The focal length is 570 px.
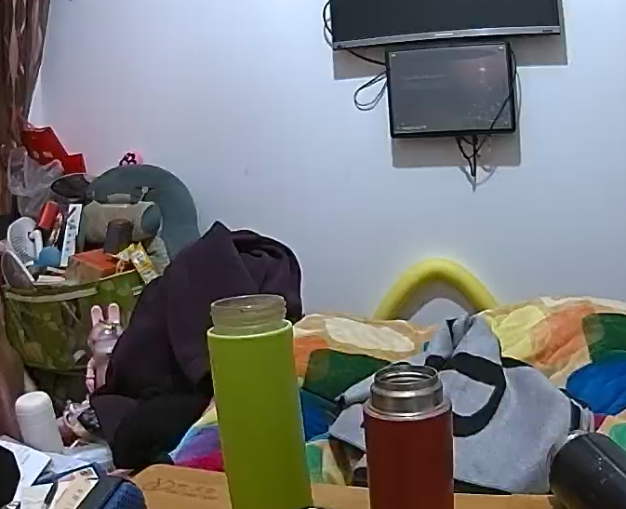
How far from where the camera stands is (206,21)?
6.725ft

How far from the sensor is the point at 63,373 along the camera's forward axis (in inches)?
76.11

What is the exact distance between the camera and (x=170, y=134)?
2166mm

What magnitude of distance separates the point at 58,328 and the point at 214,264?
40.32 inches

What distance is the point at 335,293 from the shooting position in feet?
6.740

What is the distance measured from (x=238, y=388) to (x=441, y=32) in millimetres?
1618

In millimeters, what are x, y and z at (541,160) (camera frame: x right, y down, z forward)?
(725, -317, 1736)

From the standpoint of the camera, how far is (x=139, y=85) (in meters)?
2.184

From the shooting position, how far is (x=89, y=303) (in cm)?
182.1

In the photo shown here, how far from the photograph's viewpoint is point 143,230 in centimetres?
202.0

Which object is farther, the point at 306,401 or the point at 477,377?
the point at 306,401

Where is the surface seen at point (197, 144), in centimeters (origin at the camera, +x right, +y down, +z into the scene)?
(-44.0, -41.9, 213.6)

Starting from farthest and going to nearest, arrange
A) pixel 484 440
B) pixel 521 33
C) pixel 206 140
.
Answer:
1. pixel 206 140
2. pixel 521 33
3. pixel 484 440

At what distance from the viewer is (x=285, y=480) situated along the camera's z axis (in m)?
0.399

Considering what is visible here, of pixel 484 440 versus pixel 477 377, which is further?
pixel 477 377

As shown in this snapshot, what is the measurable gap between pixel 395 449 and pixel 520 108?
162.0 centimetres

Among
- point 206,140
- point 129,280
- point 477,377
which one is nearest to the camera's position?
point 477,377

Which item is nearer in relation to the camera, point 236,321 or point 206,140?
point 236,321

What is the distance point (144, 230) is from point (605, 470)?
1887mm

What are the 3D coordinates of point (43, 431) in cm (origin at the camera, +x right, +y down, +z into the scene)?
(-57.3, 34.7, 106.8)

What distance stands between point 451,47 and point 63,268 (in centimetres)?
150.4

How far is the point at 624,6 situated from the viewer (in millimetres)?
1553

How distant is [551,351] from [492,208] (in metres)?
0.929
